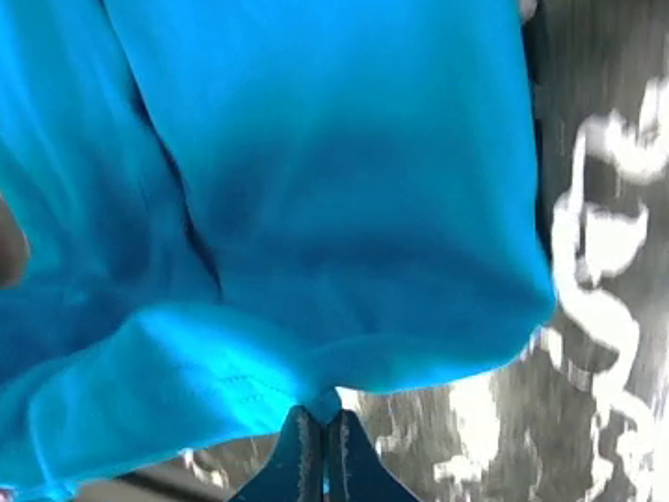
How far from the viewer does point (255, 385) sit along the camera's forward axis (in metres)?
0.175

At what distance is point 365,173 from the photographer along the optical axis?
20.5 centimetres

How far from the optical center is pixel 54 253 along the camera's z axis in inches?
11.06

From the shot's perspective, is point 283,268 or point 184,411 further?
point 283,268

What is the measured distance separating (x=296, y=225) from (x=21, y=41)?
10.0cm

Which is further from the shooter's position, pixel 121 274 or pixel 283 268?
pixel 121 274

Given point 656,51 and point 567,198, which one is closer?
point 656,51

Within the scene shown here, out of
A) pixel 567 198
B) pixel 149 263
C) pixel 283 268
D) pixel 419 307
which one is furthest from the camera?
pixel 149 263

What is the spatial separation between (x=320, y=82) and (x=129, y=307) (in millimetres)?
115

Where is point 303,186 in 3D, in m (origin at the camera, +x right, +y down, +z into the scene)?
(-0.009, -0.019, 0.219)

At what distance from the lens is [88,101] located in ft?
0.770

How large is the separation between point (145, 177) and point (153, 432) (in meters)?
0.089

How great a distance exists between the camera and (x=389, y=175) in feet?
0.661

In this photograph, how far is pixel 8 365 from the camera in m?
0.241

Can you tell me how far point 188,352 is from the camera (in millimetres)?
185

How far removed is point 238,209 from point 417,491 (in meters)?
0.153

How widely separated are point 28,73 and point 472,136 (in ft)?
0.464

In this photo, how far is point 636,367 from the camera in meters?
0.211

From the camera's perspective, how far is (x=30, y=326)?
0.804ft

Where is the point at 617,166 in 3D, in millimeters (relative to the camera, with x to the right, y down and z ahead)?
(68, -20, 176)

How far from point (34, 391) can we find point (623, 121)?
18.7 centimetres

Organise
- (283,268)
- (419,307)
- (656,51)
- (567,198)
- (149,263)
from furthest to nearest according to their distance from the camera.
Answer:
(149,263) → (283,268) → (419,307) → (567,198) → (656,51)

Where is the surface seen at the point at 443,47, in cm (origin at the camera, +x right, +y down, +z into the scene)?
(2.5, -4.6, 17.2)
